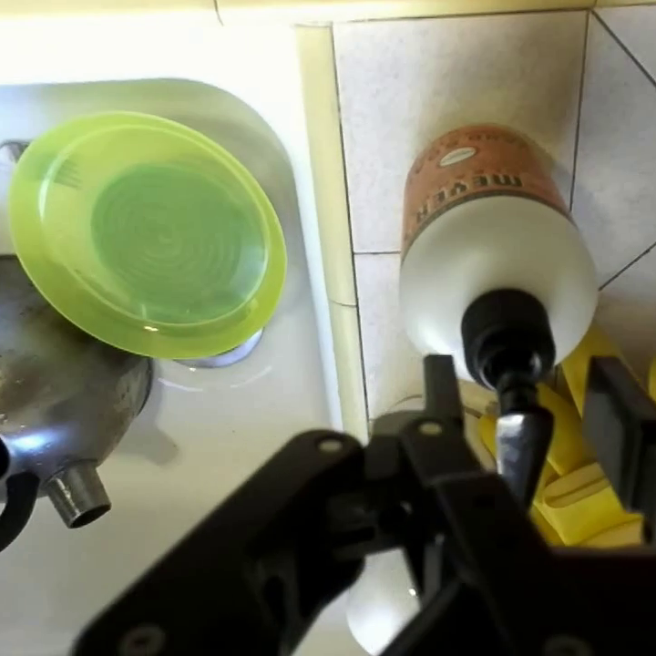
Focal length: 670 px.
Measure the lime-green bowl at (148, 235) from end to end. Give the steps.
Actual size ≈ 18.1 cm
Edges: (9, 189), (282, 280)
Apparent size = √((282 − 9)² + (280 − 189)²) = 288 px
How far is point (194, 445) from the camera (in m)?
0.64
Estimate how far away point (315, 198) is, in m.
0.33
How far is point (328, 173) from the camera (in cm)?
32.1
